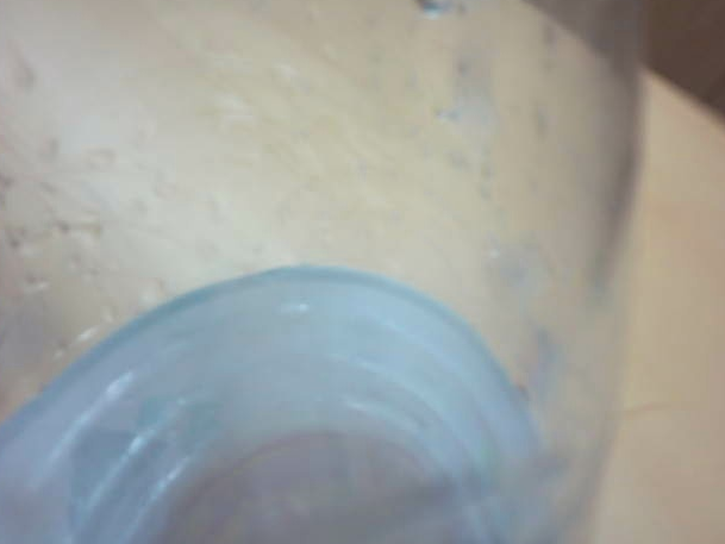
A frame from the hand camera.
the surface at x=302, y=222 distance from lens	30.7 centimeters
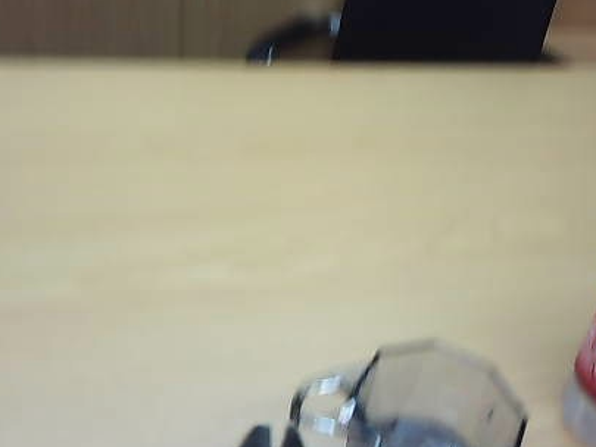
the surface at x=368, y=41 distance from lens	146.3 centimeters
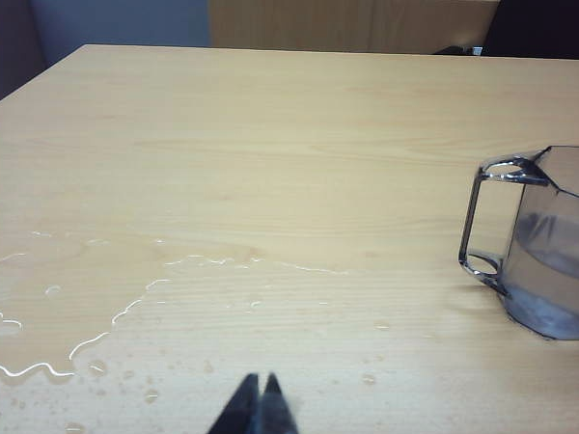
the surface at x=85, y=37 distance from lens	184.9 centimeters
